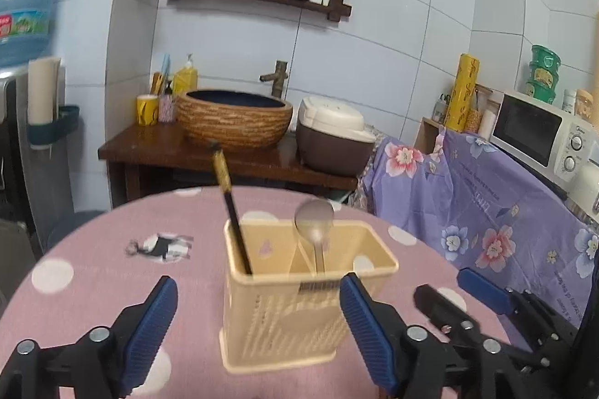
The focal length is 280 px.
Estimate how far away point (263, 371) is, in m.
0.267
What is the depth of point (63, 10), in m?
0.548
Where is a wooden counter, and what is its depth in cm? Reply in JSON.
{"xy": [147, 145], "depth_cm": 79.5}
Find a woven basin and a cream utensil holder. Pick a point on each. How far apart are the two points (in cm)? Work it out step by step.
Woven basin: at (234, 117), depth ≈ 74.0 cm
Cream utensil holder: at (294, 305), depth ≈ 20.7 cm
Offset across the image ≈ 32.9 cm
Depth offset = 74.0 - 20.7 = 53.3 cm
Straight-line distance = sqrt(offset across the image^2 + depth offset^2) = sqrt(32.9^2 + 53.3^2) = 62.6 cm
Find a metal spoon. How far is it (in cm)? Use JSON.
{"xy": [316, 227], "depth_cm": 24.0}
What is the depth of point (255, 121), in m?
0.761
